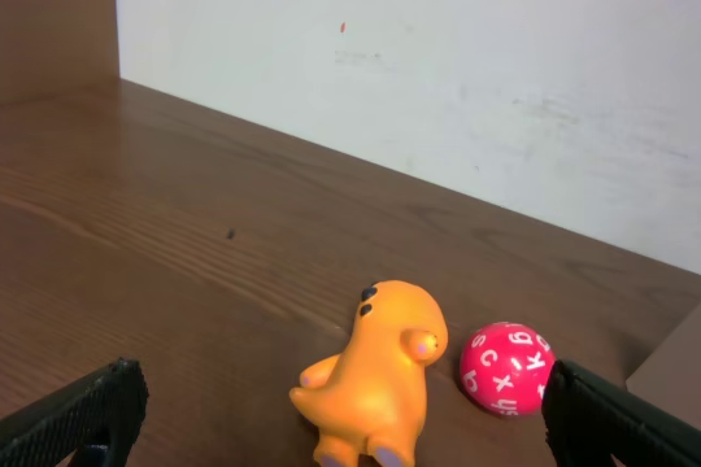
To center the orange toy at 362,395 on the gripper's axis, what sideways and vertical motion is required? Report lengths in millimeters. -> Move 13 mm right and 101 mm down.
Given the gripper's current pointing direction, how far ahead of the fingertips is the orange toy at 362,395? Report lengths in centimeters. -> 9.1 cm from the fingertips.
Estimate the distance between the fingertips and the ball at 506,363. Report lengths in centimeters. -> 22.4 cm in a straight line.
